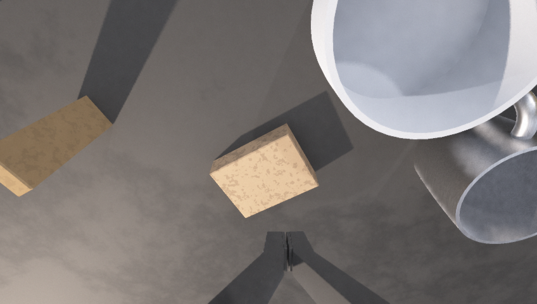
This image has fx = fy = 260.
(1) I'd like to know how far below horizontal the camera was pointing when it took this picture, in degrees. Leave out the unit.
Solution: 60
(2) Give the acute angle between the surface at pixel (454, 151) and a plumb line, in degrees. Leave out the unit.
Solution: 2
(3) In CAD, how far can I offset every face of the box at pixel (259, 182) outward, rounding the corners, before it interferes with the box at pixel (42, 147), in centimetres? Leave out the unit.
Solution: 8.2
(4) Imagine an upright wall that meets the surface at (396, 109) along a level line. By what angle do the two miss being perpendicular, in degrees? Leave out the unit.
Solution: 87
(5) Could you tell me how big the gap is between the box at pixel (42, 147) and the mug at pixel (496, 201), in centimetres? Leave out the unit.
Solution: 24.1
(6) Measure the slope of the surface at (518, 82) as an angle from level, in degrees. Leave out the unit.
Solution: 90
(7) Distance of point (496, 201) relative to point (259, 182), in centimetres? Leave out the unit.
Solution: 18.8
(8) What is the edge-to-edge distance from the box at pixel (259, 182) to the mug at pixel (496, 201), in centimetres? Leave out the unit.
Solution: 8.1
